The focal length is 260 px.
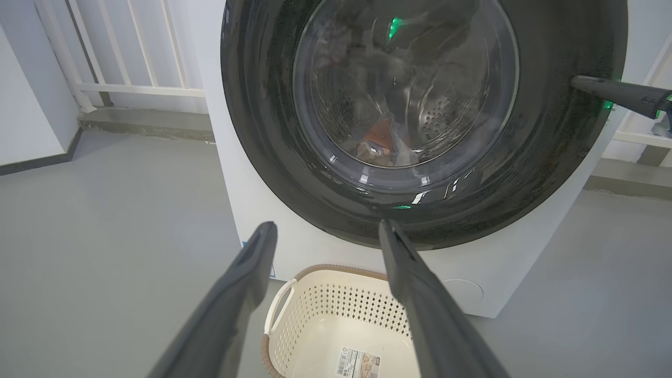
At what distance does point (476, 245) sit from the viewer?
0.415 metres

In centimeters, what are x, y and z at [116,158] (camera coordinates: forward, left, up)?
(109.5, 95.9, 10.8)

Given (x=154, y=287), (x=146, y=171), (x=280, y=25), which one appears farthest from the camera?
(x=146, y=171)

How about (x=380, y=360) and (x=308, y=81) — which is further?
(x=380, y=360)

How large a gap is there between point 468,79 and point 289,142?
246 millimetres

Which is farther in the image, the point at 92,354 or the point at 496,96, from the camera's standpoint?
the point at 92,354

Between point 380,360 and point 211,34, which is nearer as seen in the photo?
point 211,34

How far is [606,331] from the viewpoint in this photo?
0.484 metres

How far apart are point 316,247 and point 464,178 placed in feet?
0.954

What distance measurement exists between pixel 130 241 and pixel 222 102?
22.59 inches

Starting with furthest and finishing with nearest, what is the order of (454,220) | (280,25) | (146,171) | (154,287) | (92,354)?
(146,171) → (154,287) → (92,354) → (454,220) → (280,25)

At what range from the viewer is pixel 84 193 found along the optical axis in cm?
86.3

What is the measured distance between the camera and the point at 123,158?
3.594 feet

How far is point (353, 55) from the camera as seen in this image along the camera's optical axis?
326 millimetres

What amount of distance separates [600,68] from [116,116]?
5.570ft

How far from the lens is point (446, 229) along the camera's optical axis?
363mm

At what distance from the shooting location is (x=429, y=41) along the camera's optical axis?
0.965 ft

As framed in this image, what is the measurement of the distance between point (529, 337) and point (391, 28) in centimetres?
60.9

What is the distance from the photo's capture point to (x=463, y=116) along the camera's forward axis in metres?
0.331

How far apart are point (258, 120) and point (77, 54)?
1.397 m

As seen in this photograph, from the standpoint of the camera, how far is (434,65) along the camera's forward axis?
30.9 cm

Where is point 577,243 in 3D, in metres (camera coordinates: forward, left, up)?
(0.711, -0.710, -0.178)

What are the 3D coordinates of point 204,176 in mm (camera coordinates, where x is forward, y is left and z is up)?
(976, 497, 23)
